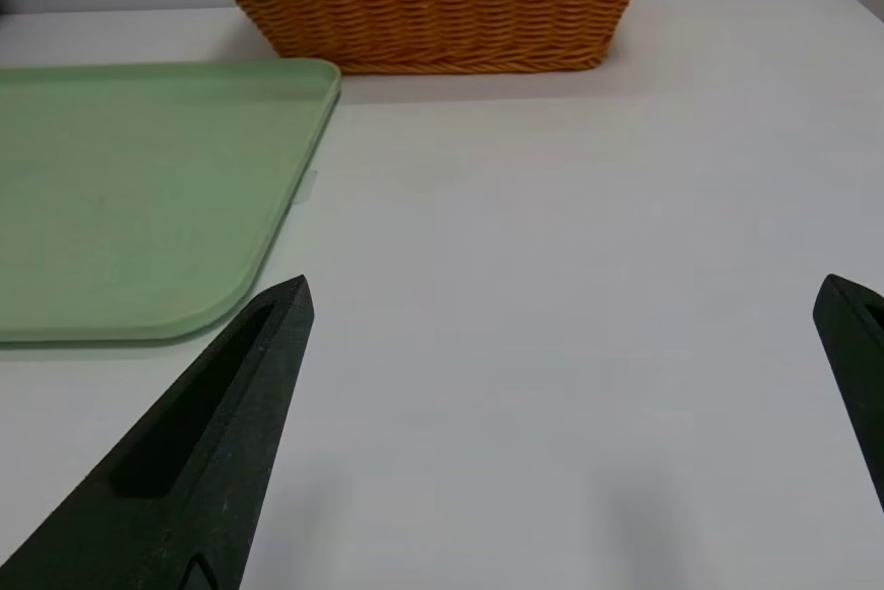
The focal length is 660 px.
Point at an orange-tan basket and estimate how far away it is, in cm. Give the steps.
Pixel: (374, 12)
Edge pixels: (247, 14), (621, 14)
Apparent span = 621 - 247 = 374 px
Physical span ≈ 23.9 cm
Depth = focal length · physical span / apparent span = 660 · 23.9 / 374 = 42.2 cm
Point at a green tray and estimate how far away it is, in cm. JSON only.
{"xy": [72, 192], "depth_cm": 34.7}
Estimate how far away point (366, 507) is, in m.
0.207
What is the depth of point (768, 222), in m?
0.313
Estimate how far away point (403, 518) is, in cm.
20.4
